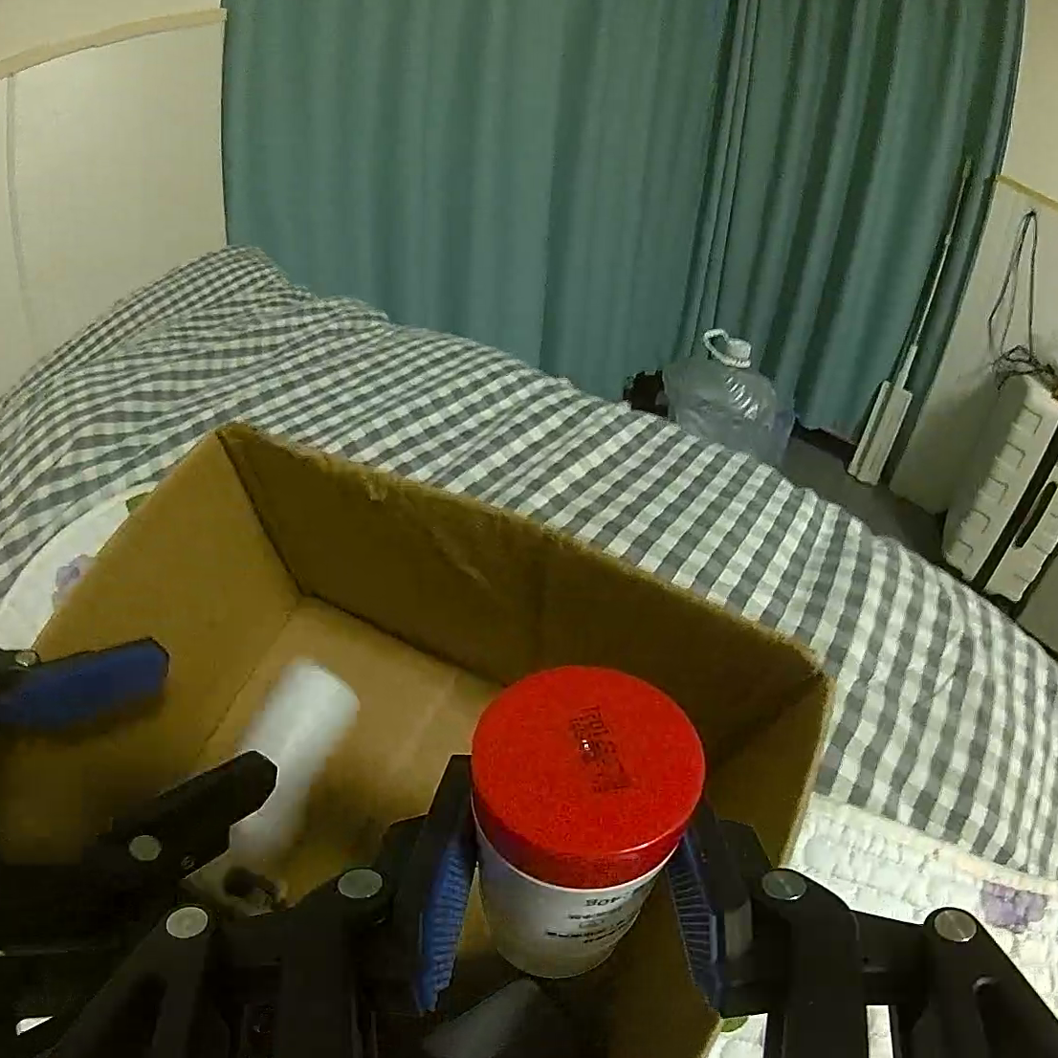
Query: Ranking the red lid at pixel (584, 760) and the grey checked bedspread at pixel (956, 734) by distance from the camera, which comes out farther?
Result: the grey checked bedspread
Query: How wide is the red lid at pixel (584, 760), for grasping purposes?
Result: about 35 millimeters
Query: Measure how far the red lid at pixel (584, 760) and the grey checked bedspread at pixel (956, 734) are from each other.
Result: about 245 millimeters
